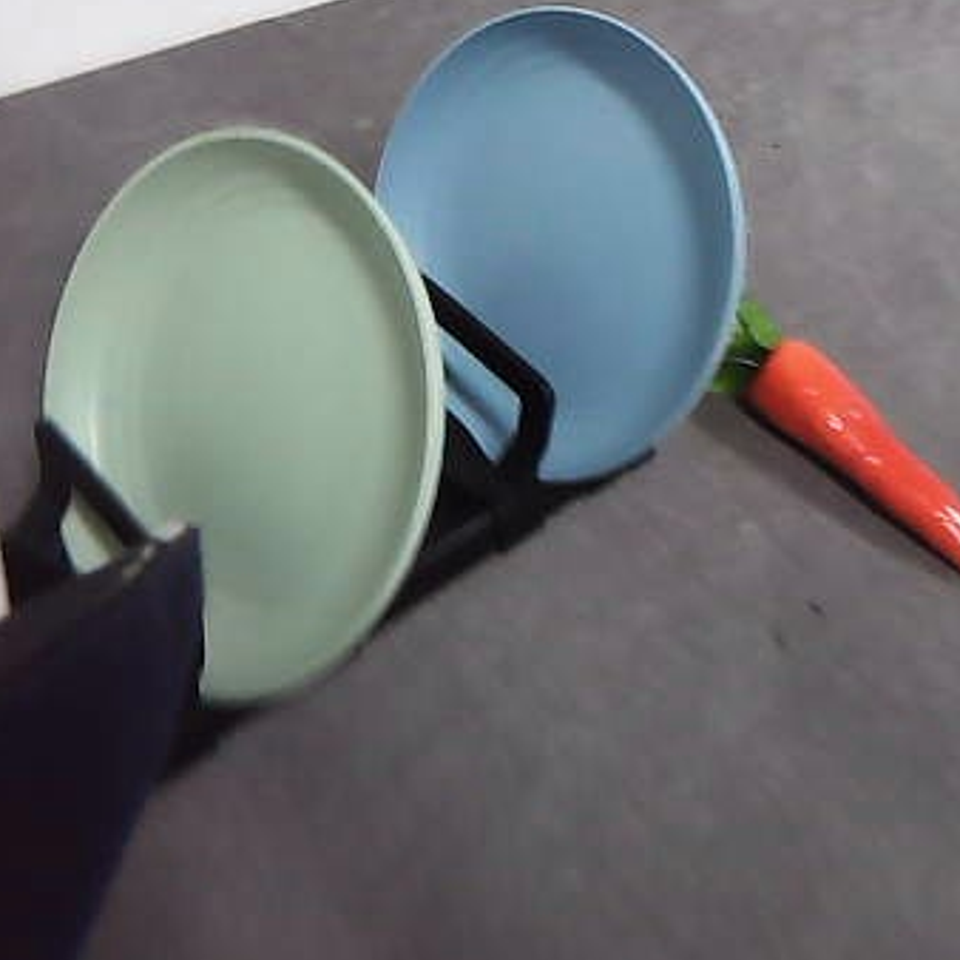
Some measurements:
What is the distance that the fingertips are from the green plate at 254,401? (Unit: metres) 0.384 m
